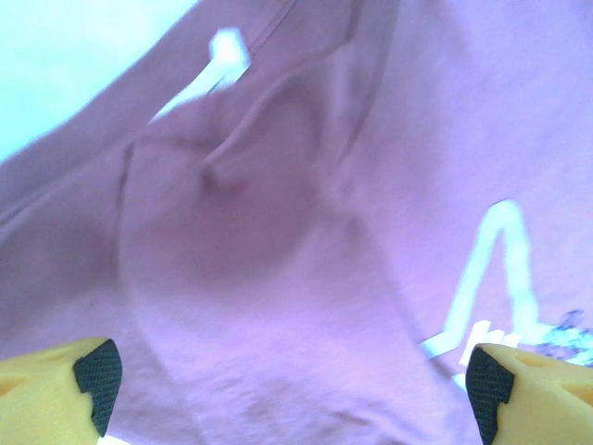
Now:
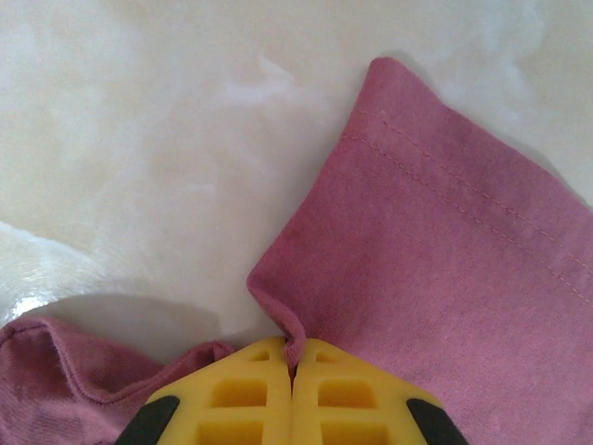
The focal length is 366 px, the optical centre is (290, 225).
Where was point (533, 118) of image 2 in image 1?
out of view
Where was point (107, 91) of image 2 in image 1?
out of view
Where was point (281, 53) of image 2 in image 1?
out of view
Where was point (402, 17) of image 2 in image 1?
out of view
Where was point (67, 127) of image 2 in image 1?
out of view
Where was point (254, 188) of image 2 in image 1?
out of view
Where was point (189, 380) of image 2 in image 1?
on the gripper
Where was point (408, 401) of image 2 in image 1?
on the gripper
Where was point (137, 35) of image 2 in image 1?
out of view
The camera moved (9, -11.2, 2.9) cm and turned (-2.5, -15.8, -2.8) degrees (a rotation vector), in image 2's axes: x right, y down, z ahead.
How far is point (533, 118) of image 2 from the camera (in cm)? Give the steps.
Same point in image 1: out of view, so can't triangulate
Depth by eye: about 9.4 cm
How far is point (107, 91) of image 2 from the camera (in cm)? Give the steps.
Same point in image 1: out of view, so can't triangulate
Depth by eye: about 8.4 cm
